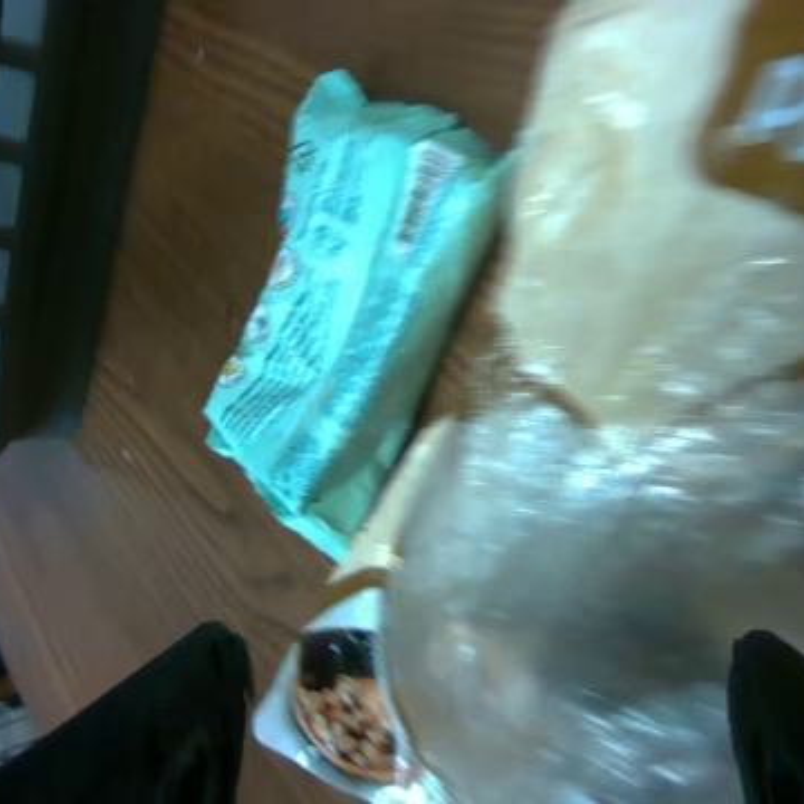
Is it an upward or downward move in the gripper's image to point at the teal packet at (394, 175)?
Up.
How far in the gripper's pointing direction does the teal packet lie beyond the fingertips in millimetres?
That'd be 125 millimetres.
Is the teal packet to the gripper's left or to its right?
left
